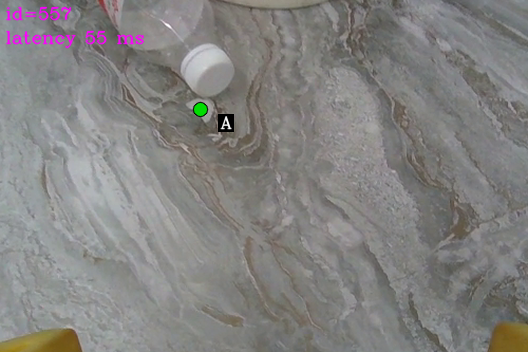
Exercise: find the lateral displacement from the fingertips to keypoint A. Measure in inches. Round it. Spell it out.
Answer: Left two inches.
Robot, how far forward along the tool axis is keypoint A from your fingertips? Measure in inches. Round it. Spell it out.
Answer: Nine inches.
